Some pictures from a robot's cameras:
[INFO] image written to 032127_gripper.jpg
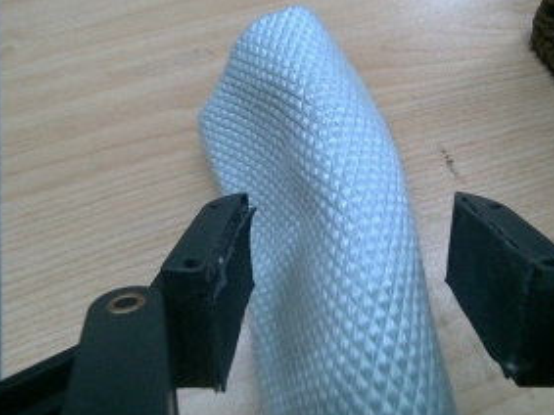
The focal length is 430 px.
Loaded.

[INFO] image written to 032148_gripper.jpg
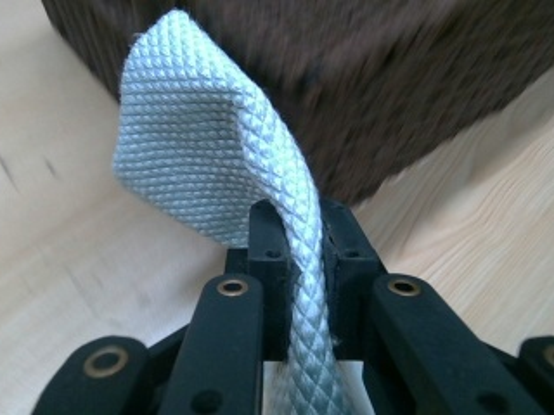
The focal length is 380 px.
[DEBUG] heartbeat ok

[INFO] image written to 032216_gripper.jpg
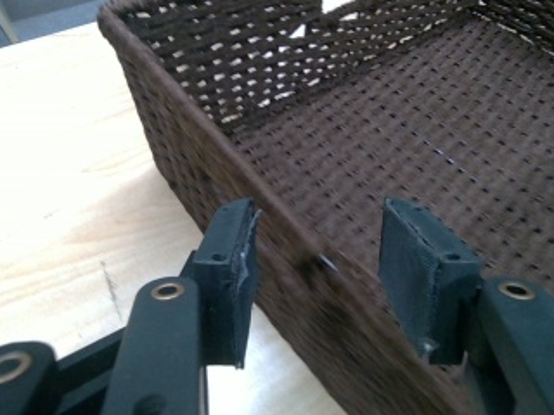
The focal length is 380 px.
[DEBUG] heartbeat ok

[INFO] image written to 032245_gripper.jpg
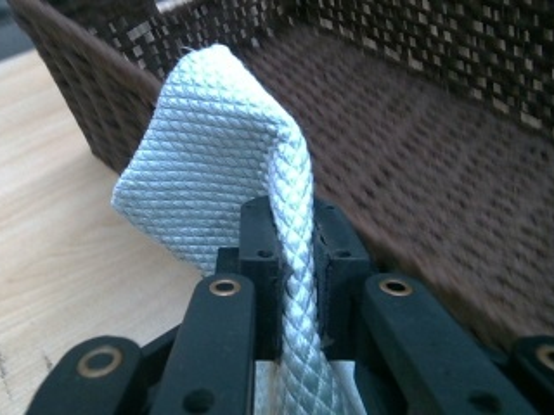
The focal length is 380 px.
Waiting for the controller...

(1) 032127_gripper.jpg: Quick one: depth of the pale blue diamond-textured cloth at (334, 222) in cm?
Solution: Its depth is about 9.9 cm.
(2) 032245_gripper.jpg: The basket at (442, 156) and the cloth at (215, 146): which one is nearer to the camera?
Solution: Closer: the cloth
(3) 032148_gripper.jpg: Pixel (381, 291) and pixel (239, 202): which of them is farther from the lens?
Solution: Pixel (239, 202) is further away.
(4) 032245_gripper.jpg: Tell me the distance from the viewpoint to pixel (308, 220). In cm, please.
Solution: Approximately 9.0 cm.
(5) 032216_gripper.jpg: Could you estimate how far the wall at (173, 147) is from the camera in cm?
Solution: The depth is 21.0 cm.
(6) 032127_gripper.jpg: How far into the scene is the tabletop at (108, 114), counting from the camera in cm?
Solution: About 18.3 cm from the camera.
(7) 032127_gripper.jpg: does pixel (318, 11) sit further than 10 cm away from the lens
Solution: yes
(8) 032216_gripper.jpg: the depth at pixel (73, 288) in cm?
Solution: 23.5 cm from the camera.
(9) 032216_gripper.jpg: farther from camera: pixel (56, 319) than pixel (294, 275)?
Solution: yes
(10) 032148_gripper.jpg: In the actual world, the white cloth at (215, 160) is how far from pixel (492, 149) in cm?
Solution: The distance is about 21.1 cm.
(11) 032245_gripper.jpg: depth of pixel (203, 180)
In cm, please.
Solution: Somewhere near 11.2 cm.
